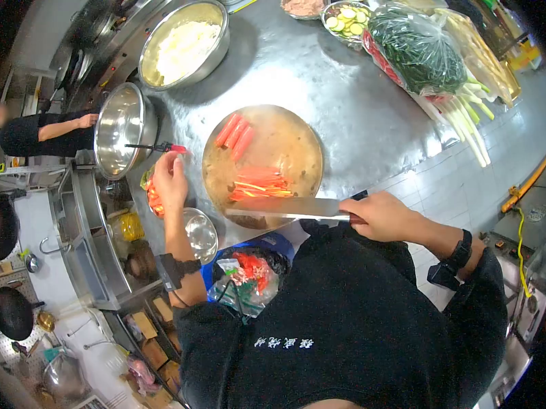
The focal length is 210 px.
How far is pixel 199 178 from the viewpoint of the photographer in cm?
64.5

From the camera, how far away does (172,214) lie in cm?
36.8

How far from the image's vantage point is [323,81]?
497mm

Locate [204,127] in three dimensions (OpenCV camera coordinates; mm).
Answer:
(-218, -248, 614)

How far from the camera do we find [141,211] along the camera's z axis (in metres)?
0.723

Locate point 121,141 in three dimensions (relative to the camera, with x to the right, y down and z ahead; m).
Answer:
(-0.638, -0.267, 0.685)

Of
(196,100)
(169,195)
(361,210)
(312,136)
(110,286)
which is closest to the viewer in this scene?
(361,210)

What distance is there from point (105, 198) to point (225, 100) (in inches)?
57.92

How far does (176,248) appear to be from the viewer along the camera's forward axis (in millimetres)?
364

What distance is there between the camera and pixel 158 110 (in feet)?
2.128

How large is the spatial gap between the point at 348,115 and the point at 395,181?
2.741 feet

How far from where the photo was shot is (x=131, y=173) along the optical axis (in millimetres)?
703

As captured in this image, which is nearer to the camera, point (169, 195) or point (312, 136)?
point (169, 195)

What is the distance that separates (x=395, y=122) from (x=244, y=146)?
1.387 feet

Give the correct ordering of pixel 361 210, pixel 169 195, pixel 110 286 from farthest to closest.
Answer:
pixel 110 286
pixel 169 195
pixel 361 210

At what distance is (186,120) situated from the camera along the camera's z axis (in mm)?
629

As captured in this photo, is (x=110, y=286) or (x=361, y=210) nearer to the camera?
(x=361, y=210)

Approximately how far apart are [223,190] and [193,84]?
39.1 cm

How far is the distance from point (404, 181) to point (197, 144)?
46.15 inches

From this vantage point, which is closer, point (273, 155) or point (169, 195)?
point (169, 195)

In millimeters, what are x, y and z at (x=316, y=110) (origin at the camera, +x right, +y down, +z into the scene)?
(123, -253, 523)

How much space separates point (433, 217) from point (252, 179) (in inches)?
46.45

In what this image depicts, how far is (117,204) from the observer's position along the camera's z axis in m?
1.396
